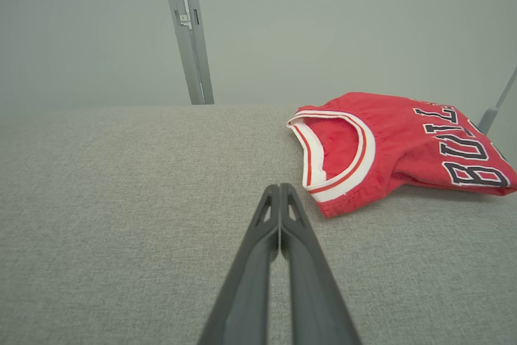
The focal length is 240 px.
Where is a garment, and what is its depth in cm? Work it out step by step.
Location: (383, 142)
Edges: (303, 159), (485, 136)
Size in the image = sqrt((485 - 303)^2 + (159 - 136)^2) = 183 px
Physical size ≈ 20.7 cm
Depth = focal length * physical size / size in the image = 240 * 20.7 / 183 = 27.1 cm
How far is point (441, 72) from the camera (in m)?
0.691
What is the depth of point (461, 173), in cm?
22.9
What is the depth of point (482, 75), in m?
0.708
